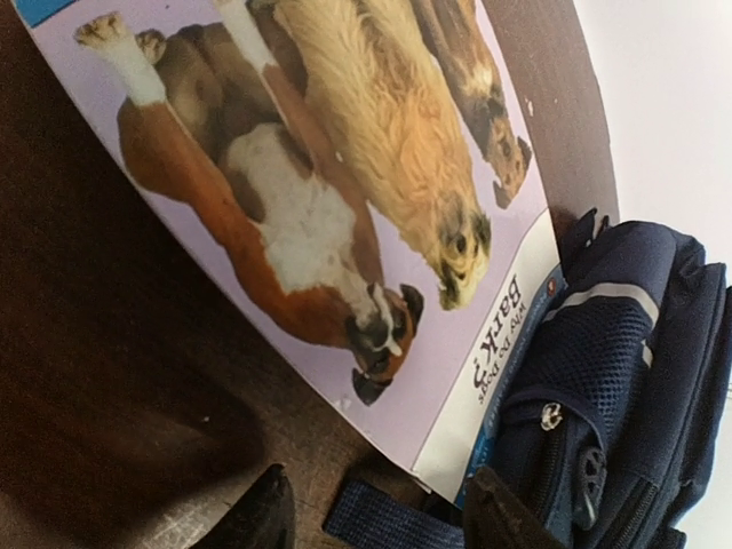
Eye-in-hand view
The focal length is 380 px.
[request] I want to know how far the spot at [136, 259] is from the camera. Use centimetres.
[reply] Looks like 7 cm.
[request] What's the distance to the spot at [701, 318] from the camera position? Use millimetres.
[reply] The depth is 178 mm.
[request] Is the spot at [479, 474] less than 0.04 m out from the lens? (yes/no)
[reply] No.
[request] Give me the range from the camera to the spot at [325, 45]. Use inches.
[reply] Somewhere near 3 in.
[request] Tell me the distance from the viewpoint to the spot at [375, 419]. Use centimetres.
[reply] Approximately 12 cm.
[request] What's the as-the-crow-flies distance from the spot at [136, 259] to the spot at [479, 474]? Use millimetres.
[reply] About 92 mm, straight-line.
